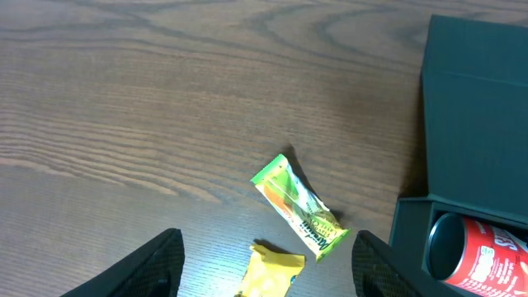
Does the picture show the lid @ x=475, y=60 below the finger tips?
No.
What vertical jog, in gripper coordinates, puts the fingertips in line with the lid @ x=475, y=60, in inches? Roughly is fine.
The gripper's vertical error to the lid @ x=475, y=60, expressed in its own frame, is 1 in up.
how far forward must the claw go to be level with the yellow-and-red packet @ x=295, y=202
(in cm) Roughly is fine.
18 cm from the fingertips.
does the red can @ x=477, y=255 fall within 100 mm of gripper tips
No.
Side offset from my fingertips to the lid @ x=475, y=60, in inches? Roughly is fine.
For the lid @ x=475, y=60: 10 in right.
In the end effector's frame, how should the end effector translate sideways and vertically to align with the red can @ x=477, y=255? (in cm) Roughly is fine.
The gripper should go 18 cm right and 11 cm down.
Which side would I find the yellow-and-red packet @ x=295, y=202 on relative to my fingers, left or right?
The answer is right.
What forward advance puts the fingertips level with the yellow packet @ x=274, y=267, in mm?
Something like 135 mm.
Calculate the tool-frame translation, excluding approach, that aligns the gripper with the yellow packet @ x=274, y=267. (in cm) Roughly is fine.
It's 1 cm right and 17 cm down.
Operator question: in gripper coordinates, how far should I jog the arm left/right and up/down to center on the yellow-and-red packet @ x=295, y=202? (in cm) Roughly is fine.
You'd move 3 cm right and 12 cm down.
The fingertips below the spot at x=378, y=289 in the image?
No.
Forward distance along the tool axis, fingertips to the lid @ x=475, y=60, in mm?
About 272 mm, forward only.
